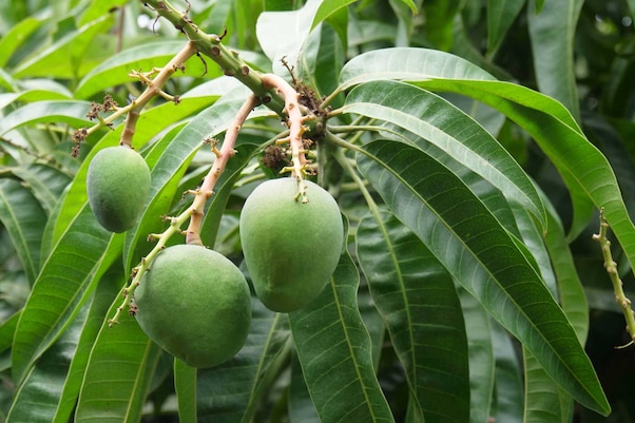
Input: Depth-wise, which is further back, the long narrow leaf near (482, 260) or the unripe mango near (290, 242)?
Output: The long narrow leaf
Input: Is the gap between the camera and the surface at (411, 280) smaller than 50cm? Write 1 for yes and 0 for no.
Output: 0
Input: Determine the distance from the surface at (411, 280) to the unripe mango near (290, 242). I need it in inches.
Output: About 8.8in
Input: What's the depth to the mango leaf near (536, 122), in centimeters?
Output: About 92.0cm
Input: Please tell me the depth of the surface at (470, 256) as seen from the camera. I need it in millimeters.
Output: About 883mm
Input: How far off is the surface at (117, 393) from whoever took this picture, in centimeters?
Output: About 92.0cm
